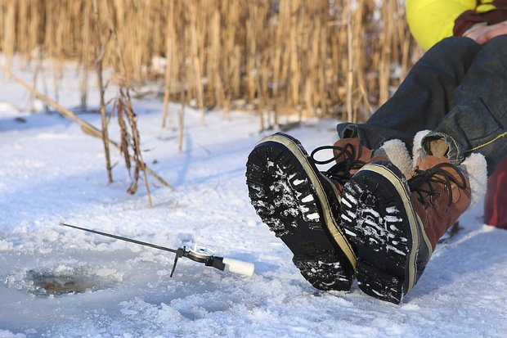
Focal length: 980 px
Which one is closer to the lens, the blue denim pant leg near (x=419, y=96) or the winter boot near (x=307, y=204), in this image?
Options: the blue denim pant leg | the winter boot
the winter boot
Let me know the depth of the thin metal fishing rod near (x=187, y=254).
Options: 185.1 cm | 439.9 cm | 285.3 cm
185.1 cm
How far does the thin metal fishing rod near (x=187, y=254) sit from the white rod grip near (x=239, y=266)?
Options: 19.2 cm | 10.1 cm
10.1 cm
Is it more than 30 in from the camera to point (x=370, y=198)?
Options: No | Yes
Yes
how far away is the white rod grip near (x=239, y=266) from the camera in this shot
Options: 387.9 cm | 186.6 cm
186.6 cm
